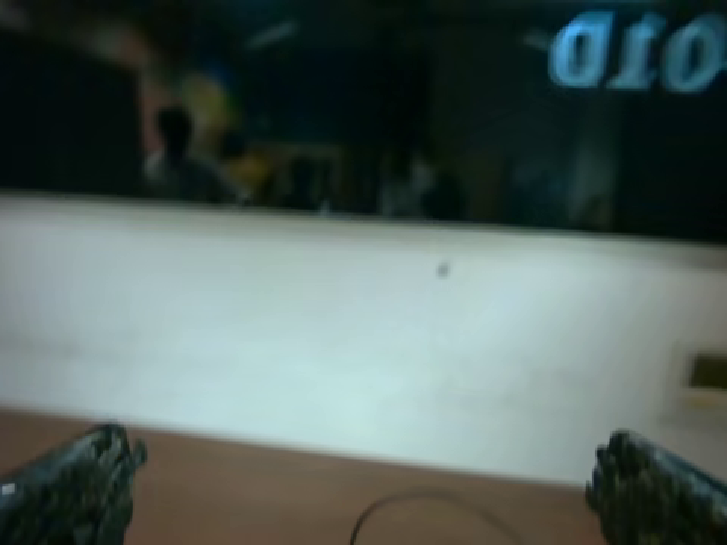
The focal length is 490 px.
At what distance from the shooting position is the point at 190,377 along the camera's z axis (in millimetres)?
849

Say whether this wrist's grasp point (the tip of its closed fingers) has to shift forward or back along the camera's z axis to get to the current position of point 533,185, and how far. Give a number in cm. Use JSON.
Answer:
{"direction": "forward", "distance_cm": 56.3}

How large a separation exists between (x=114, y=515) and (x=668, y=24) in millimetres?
735

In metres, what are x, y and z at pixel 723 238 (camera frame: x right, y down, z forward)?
(0.475, -0.045, 0.635)

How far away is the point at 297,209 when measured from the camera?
722 mm

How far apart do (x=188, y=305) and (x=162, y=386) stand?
0.16 meters

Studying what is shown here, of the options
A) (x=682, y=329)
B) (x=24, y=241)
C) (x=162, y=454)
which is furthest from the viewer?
(x=24, y=241)

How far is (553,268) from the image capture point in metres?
0.72

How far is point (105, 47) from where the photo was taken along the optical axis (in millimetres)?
712

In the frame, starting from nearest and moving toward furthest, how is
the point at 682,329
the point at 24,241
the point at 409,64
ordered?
the point at 409,64
the point at 682,329
the point at 24,241

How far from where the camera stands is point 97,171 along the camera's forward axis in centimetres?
75.8

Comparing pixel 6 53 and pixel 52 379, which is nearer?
pixel 6 53

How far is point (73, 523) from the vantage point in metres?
0.08

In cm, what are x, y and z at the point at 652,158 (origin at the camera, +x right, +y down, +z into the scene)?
(37.4, -14.8, 62.7)

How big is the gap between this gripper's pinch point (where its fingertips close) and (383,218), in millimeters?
629

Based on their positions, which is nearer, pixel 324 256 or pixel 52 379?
pixel 324 256

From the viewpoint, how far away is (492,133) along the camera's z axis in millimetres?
650

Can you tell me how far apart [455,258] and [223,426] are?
0.49 m

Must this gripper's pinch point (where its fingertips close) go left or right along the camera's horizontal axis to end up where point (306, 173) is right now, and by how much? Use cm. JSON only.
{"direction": "left", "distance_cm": 8.2}

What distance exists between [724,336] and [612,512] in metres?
0.76

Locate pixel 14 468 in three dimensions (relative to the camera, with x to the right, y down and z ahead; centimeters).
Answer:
(-52.3, 29.4, 73.9)

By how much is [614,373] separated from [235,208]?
618 mm

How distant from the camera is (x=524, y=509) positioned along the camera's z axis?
71.0 cm

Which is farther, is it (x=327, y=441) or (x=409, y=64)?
(x=327, y=441)

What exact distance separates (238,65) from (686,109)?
591 millimetres

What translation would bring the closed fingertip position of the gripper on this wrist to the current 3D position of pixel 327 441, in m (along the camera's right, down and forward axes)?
(-0.061, 0.249, 0.733)

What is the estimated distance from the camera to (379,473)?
0.78 meters
